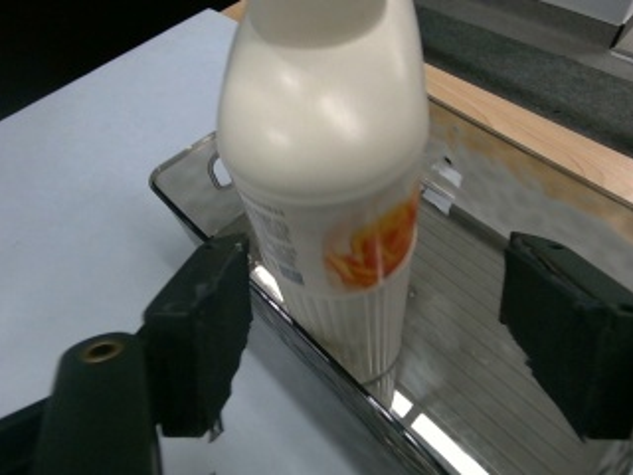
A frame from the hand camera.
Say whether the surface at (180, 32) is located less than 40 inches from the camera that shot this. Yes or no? Yes
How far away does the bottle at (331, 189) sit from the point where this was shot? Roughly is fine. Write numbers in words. Four inches
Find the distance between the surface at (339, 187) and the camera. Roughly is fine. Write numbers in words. Four inches
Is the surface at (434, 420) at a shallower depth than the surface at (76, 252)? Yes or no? Yes
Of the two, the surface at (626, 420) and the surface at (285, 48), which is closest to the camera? The surface at (626, 420)
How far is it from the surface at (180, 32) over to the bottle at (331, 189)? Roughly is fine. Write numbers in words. Seventeen inches
